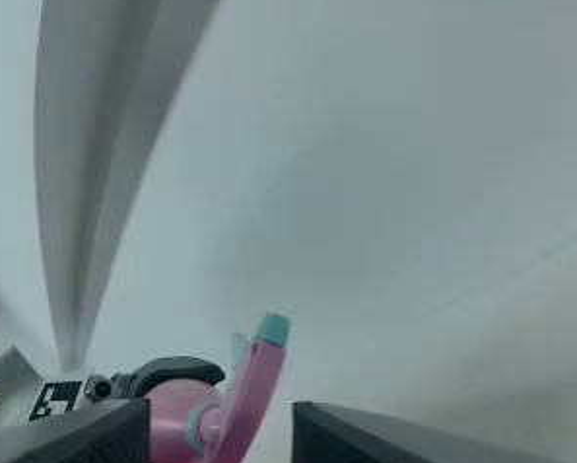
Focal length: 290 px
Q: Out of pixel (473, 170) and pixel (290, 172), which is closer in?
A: pixel (473, 170)
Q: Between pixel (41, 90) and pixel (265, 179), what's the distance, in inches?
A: 15.7 inches
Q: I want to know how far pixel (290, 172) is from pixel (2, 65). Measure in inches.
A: 21.4 inches
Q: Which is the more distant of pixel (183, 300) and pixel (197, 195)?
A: pixel (183, 300)
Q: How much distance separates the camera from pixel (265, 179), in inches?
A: 18.8 inches
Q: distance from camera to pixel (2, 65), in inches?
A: 12.9 inches
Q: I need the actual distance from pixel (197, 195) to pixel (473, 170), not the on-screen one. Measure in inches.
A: 17.7 inches
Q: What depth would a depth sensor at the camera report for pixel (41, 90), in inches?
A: 13.5 inches
